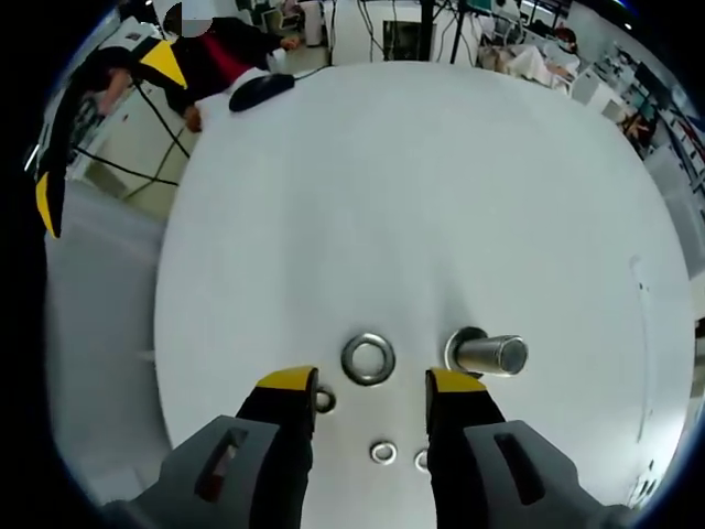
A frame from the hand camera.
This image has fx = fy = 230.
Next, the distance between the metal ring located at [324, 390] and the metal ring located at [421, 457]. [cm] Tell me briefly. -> Roughly 8.5 centimeters.
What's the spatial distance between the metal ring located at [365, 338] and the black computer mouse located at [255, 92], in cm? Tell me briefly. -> Looks like 36.4 centimeters.
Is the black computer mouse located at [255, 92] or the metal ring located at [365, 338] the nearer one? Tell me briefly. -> Pretty sure it's the metal ring.
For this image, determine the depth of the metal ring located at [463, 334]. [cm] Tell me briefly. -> 13.3 centimeters or so.
